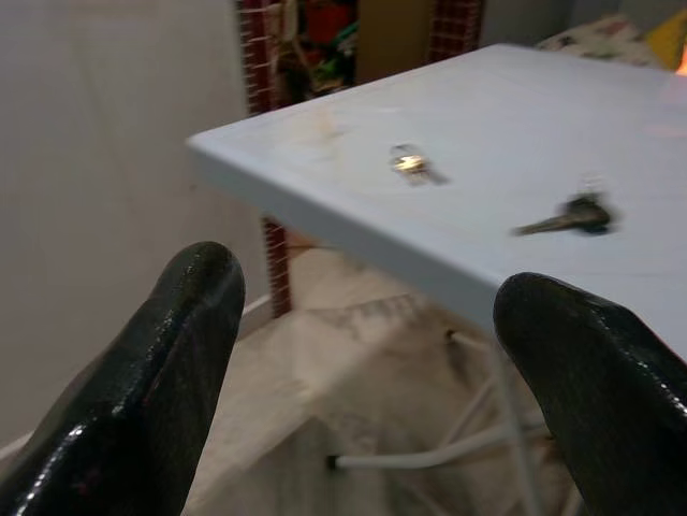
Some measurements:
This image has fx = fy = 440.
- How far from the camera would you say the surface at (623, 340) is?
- 0.069 metres
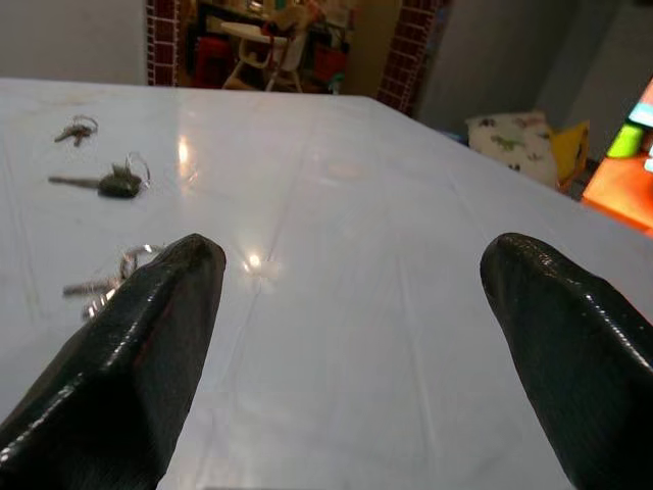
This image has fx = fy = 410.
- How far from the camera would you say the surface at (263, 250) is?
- 0.362 metres
